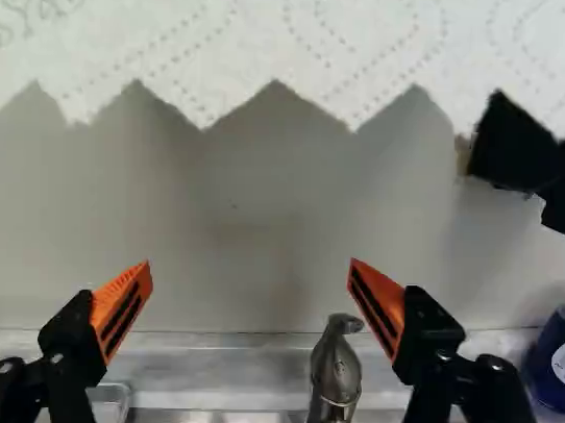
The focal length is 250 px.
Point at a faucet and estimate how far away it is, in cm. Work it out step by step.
Position in the image: (336, 365)
Edges: (310, 379), (360, 385)
Size in pixels = sqrt((360 - 310)**2 + (385 - 379)**2) = 50 px
True size ~ 4.4 cm
Distance from the camera = focal length * true size / size in pixels = 250 * 4.4 / 50 = 22.0 cm
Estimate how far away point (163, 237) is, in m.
0.299
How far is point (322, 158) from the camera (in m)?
0.257
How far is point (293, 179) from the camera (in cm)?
26.7
